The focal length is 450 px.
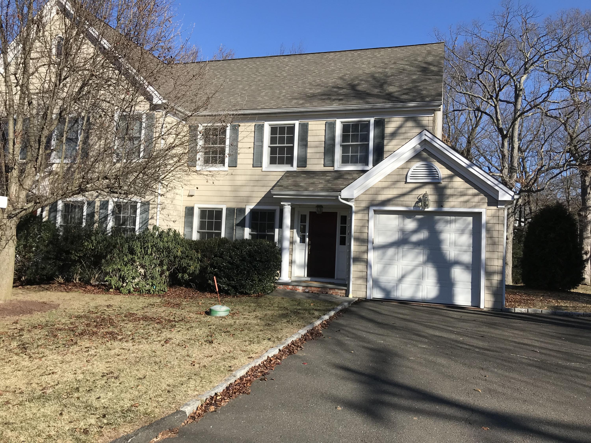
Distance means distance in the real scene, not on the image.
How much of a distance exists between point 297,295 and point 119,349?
598 cm

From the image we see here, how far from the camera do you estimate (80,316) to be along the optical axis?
28.8ft

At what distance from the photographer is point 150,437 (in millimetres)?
3916

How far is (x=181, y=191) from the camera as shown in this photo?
1493 cm

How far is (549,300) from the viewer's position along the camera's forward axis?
1271 centimetres

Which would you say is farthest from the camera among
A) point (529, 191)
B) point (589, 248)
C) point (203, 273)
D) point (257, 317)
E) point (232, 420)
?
point (589, 248)

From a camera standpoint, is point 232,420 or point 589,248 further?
point 589,248

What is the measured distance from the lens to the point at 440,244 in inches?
451

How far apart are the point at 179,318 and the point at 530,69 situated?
18.8m

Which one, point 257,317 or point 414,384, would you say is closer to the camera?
point 414,384

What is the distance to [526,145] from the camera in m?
26.6

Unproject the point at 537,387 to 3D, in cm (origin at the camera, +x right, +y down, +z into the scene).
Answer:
(302, 207, 563)

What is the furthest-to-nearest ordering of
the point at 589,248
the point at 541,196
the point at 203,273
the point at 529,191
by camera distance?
1. the point at 541,196
2. the point at 589,248
3. the point at 529,191
4. the point at 203,273

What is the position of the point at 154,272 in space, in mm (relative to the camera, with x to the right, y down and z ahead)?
(-3723, 1347, 11953)

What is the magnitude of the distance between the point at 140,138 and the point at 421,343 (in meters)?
7.48

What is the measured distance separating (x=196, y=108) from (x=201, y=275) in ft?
15.6

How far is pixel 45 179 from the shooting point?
385 inches

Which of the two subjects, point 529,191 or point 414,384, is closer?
point 414,384

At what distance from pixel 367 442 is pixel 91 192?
11658mm

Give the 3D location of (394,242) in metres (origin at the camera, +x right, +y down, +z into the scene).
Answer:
(2.58, 0.54, 11.77)

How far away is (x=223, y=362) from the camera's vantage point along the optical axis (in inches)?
234

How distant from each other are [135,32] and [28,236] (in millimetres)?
6954

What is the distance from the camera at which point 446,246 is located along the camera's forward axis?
1142 cm
